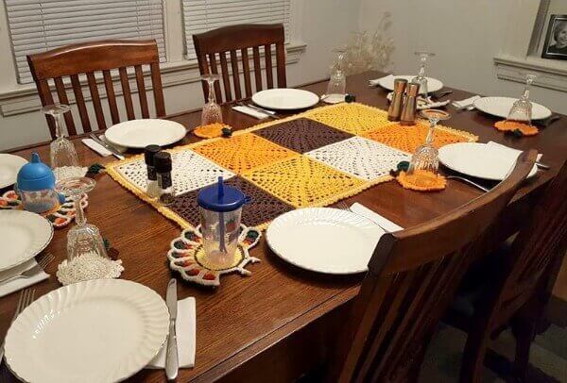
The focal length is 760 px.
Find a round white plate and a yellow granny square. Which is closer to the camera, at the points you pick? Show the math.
Round white plate: pixel (324, 240), depth: about 167.2 cm
Yellow granny square: pixel (305, 182), depth: about 191.5 cm
Compare the depths: 167.2 < 191.5
Answer: round white plate
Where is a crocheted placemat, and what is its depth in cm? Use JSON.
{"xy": [288, 162], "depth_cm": 201.6}
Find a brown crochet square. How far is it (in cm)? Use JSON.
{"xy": [249, 210], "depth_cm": 178.5}
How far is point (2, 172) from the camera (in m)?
1.886
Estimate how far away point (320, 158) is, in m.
2.055
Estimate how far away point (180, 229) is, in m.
1.707
